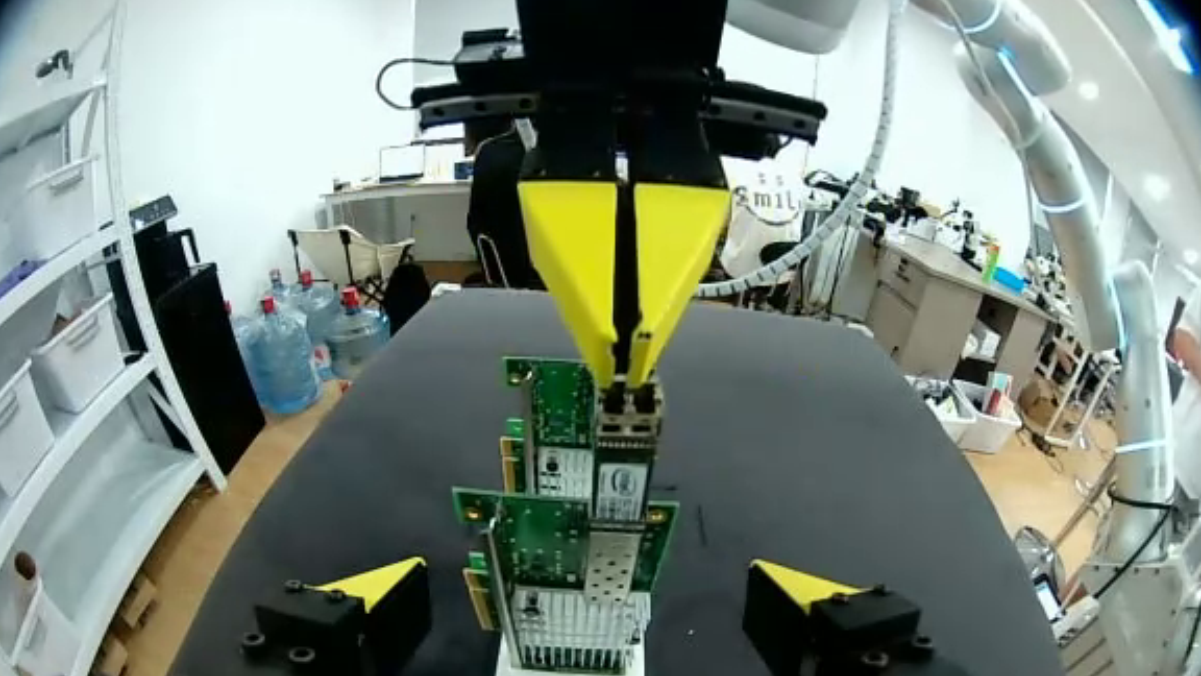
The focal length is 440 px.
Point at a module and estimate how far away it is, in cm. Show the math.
Location: (561, 572)
Edge pixels: (455, 491), (667, 543)
Size in the image = sqrt((667 - 455)^2 + (543 - 491)^2) = 218 px
Physical size ≈ 6.6 cm
Depth = focal length * physical size / size in the image = 440 * 6.6 / 218 = 13.3 cm
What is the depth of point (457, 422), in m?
0.384
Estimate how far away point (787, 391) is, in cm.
45.0
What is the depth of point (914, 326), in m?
1.473
